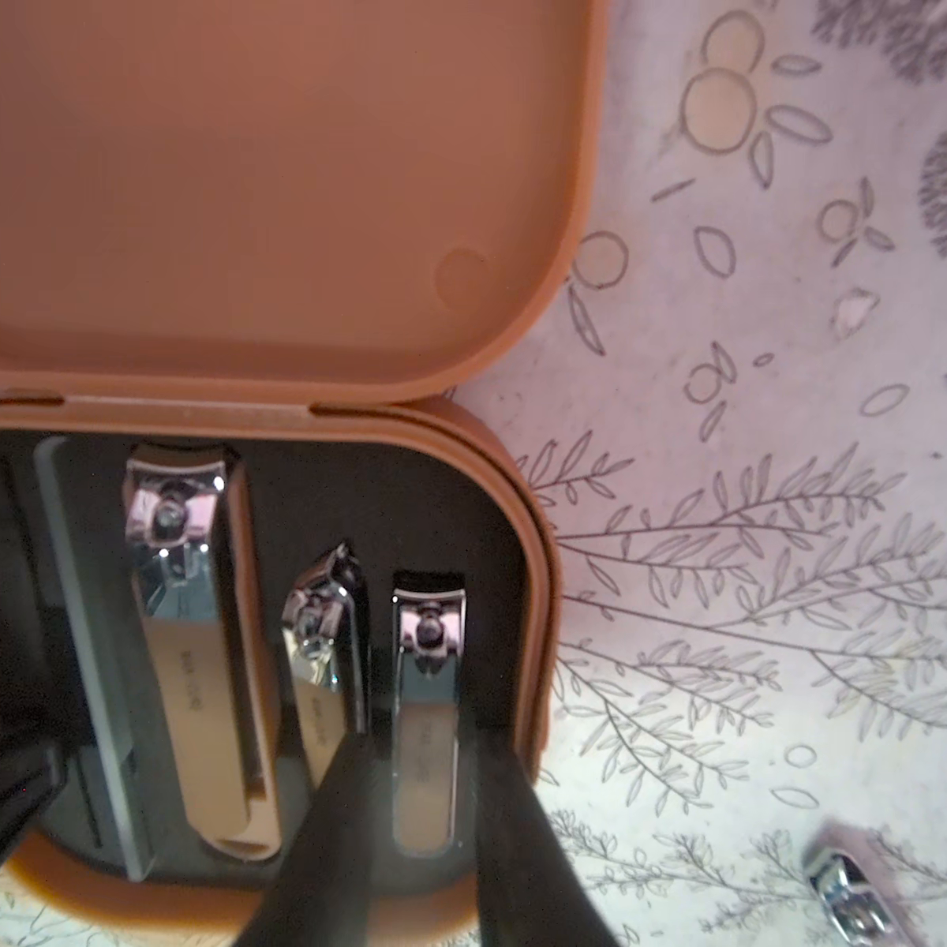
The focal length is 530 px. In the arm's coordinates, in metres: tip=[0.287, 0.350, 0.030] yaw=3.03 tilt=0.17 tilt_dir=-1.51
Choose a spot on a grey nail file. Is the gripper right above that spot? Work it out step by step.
Grey nail file: pixel (81, 592)
Going straight down, the gripper lands at: (425, 758)
Offset right in the image ≈ -0.060 m
Offset up in the image ≈ 0.030 m
Image right, in the arm's axes = (cos(yaw), sin(yaw)) = (cos(3.03), sin(3.03)) = (-0.994, 0.111)
Image up, in the arm's axes = (-sin(yaw), cos(yaw)) = (-0.111, -0.994)
Move = offset right * image right + offset up * image up = -0.060 * (-0.994, 0.111) + 0.030 * (-0.111, -0.994) = (0.056, -0.036) m
New position = tip + move = (0.287, 0.350) + (0.056, -0.036) = (0.343, 0.314) m
Length of the move = sqrt(0.056^2 + (-0.036)^2) = 0.067 m
Lined up (within 0.02 m)? 0.067 >= 0.02, so no
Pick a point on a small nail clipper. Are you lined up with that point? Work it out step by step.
Small nail clipper: pixel (428, 648)
Going straight down, the gripper lands at: (425, 758)
Offset right in the image ≈ 0.001 m
Offset up in the image ≈ 0.022 m
Image right, in the arm's axes = (cos(yaw), sin(yaw)) = (cos(3.03), sin(3.03)) = (-0.994, 0.111)
Image up, in the arm's axes = (-sin(yaw), cos(yaw)) = (-0.111, -0.994)
Move = offset right * image right + offset up * image up = 0.001 * (-0.994, 0.111) + 0.022 * (-0.111, -0.994) = (-0.003, -0.022) m
New position = tip + move = (0.287, 0.350) + (-0.003, -0.022) = (0.284, 0.328) m
Length of the move = sqrt((-0.003)^2 + (-0.022)^2) = 0.022 m
Lined up (within 0.02 m)? 0.022 >= 0.02, so no
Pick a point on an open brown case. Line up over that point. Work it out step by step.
Open brown case: pixel (537, 575)
Going straight down, the gripper lands at: (425, 758)
Offset right in the image ≈ 0.016 m
Offset up in the image ≈ 0.038 m
Image right, in the arm's axes = (cos(yaw), sin(yaw)) = (cos(3.03), sin(3.03)) = (-0.994, 0.111)
Image up, in the arm's axes = (-sin(yaw), cos(yaw)) = (-0.111, -0.994)
Move = offset right * image right + offset up * image up = 0.016 * (-0.994, 0.111) + 0.038 * (-0.111, -0.994) = (-0.020, -0.036) m
New position = tip + move = (0.287, 0.350) + (-0.020, -0.036) = (0.267, 0.314) m
Length of the move = sqrt((-0.020)^2 + (-0.036)^2) = 0.041 m
Lined up to begin with (within 0.02 m)? 0.041 >= 0.02, so no
